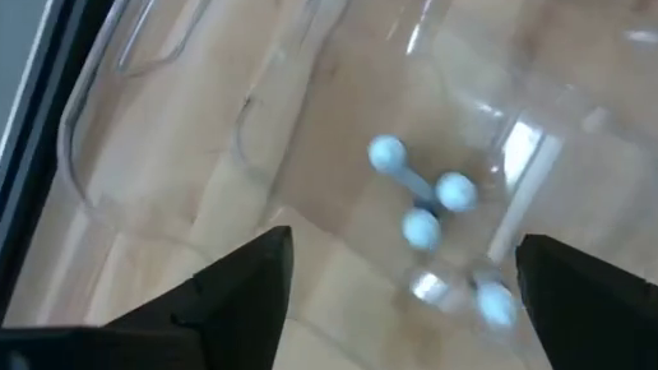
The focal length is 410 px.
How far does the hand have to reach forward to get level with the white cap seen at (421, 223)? approximately 3.5 inches
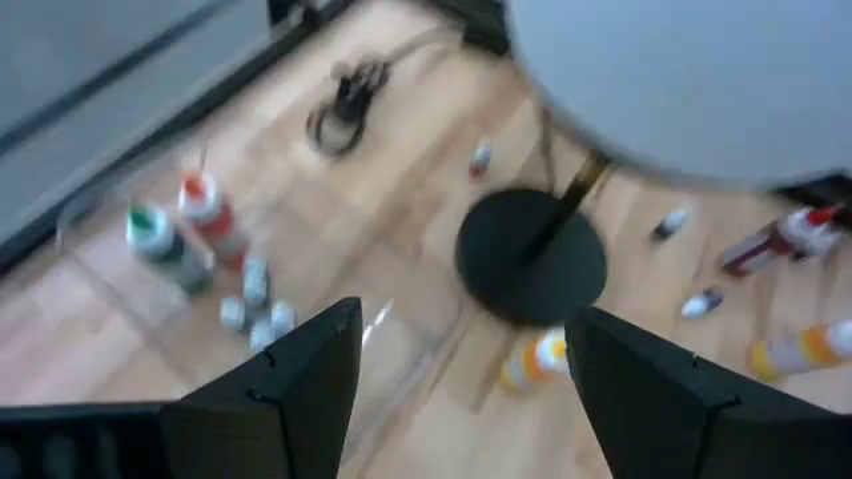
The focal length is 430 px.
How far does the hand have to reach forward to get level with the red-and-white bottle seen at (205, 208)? approximately 8.3 inches
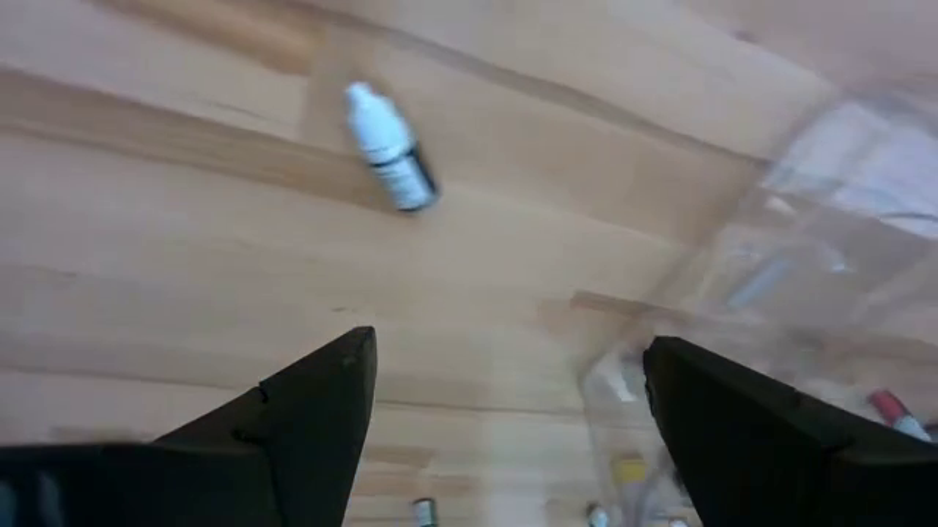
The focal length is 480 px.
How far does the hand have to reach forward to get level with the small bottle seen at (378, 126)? approximately 2.7 inches
